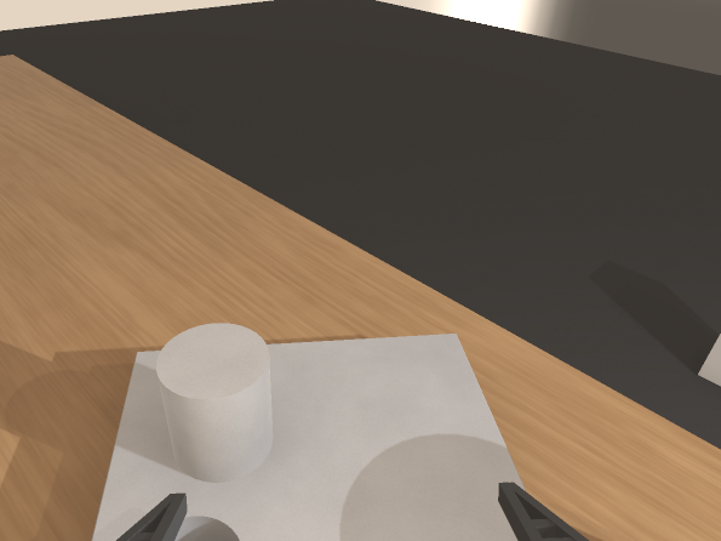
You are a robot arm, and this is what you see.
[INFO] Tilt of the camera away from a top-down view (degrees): 56
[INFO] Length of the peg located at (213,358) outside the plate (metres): 0.046
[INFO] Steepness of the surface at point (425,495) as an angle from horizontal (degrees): 0
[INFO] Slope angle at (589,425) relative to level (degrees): 0
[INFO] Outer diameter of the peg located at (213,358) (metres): 0.040
